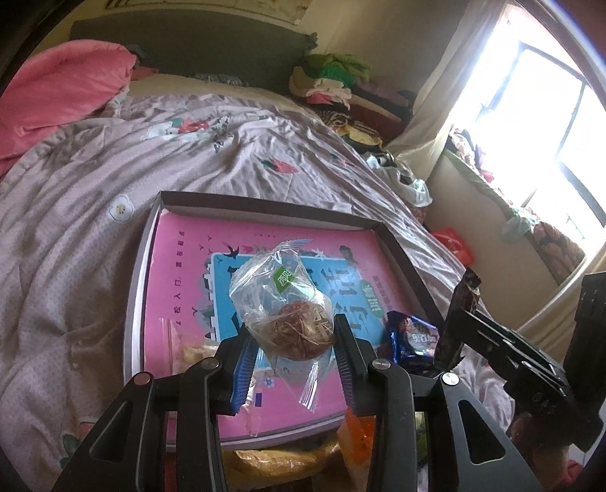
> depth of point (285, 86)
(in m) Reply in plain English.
From where the picture was taken, point (285, 86) is about 1.529 metres away.
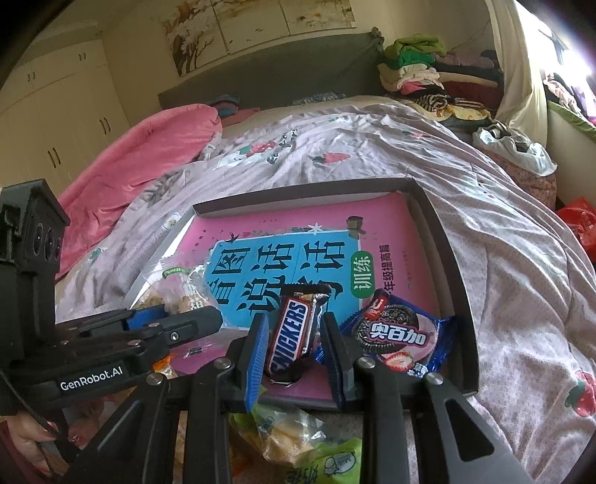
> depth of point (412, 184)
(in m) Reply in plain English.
From where the picture was taken, point (412, 184) is about 0.221 metres away.
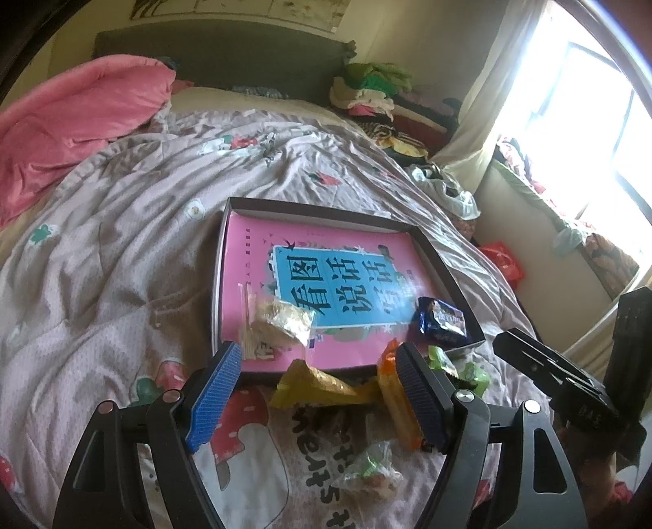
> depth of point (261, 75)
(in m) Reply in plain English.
From where the picture was taken, point (261, 75) is about 1.368 metres away.
